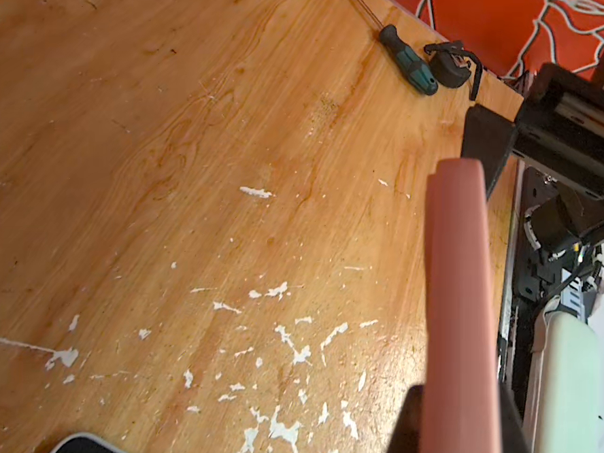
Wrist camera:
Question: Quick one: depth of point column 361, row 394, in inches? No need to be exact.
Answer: 17 in.

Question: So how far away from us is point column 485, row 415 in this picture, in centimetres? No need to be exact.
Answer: 6 cm.

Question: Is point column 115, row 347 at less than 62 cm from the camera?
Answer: Yes.

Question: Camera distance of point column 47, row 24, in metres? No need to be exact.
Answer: 0.47 m.

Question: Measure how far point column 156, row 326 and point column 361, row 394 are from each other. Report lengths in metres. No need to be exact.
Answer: 0.17 m.

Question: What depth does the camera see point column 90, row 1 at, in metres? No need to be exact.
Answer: 0.49 m.

